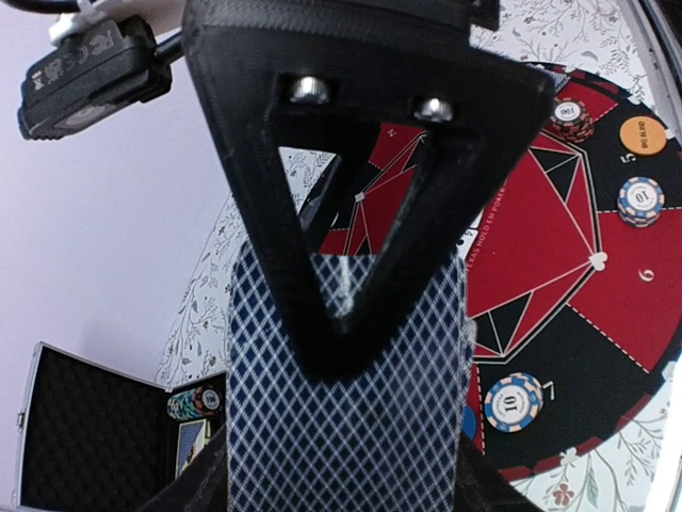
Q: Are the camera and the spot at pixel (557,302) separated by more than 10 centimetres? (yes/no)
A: Yes.
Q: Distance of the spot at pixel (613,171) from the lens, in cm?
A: 25.9
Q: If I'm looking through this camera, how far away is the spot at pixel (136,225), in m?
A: 0.565
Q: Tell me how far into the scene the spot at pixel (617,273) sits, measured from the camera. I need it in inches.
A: 8.9
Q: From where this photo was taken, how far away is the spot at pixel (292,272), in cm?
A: 6.8
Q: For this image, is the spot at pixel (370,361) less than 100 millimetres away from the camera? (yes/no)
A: Yes.
